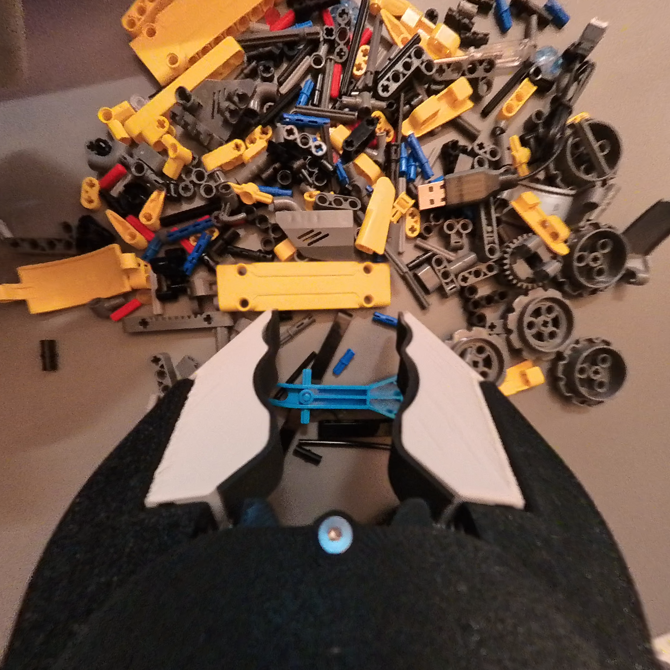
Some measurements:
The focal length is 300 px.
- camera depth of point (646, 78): 17.2 cm
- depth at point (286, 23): 16.0 cm
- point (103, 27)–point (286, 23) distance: 9.2 cm
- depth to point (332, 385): 17.0 cm
